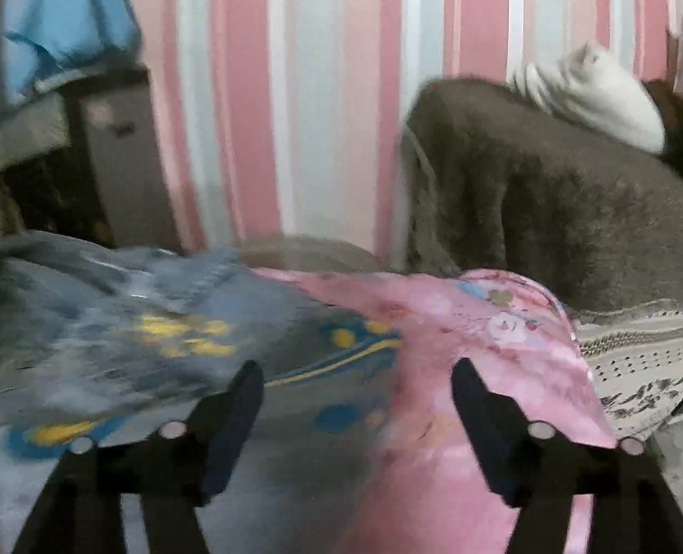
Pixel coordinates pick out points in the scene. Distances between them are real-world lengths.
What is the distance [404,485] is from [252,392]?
131 mm

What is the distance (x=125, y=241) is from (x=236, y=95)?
0.418 metres

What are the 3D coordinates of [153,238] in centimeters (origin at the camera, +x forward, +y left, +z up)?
(77.1, 47.9, 9.7)

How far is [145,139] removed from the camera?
0.694 meters

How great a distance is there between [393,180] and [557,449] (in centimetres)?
75.3

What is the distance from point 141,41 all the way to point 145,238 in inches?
20.29

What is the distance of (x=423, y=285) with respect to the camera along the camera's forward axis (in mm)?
335

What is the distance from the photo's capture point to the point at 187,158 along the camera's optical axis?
2.565ft

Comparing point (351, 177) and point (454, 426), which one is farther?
point (351, 177)

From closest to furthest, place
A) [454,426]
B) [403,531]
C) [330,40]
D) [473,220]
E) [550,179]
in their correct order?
1. [403,531]
2. [454,426]
3. [550,179]
4. [473,220]
5. [330,40]

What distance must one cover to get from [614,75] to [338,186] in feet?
2.072

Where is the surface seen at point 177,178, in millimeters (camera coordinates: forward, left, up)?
(816, 444, 261)

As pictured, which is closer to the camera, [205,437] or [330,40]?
[205,437]

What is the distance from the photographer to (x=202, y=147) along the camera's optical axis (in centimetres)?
76.3

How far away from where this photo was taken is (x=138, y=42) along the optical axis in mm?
580

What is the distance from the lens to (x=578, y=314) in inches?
11.84

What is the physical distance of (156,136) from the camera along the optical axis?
74.0cm

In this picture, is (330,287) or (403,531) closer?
(403,531)

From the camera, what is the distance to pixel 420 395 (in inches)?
9.11

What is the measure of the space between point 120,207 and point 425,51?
0.739m

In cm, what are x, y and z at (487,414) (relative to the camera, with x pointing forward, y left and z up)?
(8.2, -3.9, -3.8)

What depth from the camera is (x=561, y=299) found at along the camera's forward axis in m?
0.309

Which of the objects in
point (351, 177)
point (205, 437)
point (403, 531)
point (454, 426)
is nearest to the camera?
point (205, 437)
